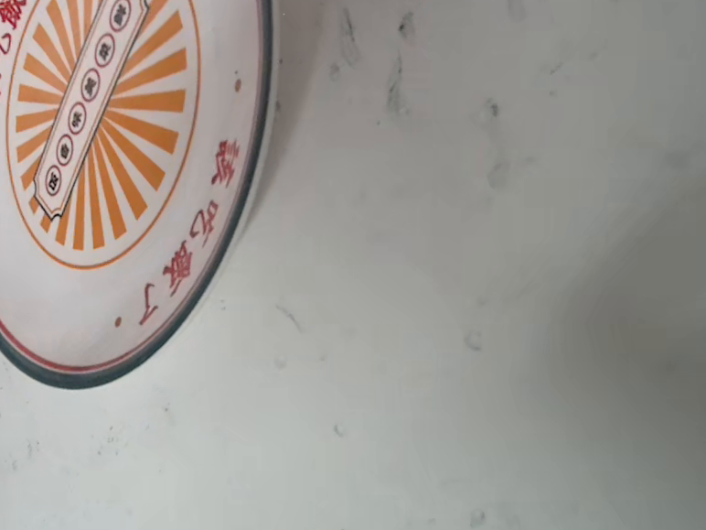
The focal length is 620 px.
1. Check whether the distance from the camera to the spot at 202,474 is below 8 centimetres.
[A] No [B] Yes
[A] No
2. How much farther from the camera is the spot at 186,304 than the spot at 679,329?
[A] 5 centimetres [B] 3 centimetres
[B] 3 centimetres
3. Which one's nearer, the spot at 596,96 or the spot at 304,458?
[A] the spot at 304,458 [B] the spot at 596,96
[B] the spot at 596,96
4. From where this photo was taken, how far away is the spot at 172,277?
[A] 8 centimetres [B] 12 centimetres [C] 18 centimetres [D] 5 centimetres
[C] 18 centimetres
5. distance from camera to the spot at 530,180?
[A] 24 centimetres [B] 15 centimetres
[B] 15 centimetres
